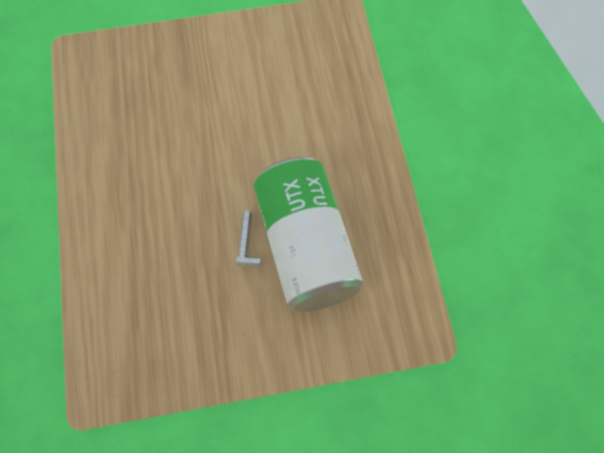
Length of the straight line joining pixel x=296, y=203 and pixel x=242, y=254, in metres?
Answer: 0.080 m
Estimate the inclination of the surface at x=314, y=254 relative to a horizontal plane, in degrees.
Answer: 4°
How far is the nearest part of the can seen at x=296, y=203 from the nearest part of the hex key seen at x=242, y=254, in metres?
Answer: 0.016 m
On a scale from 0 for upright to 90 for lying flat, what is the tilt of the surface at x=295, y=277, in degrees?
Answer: 48°
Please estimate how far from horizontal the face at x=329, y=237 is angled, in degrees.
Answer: 26°
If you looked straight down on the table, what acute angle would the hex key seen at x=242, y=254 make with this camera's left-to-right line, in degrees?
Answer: 86°
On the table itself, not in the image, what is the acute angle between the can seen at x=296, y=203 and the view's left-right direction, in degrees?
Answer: 74°
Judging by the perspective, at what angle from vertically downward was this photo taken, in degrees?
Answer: 21°
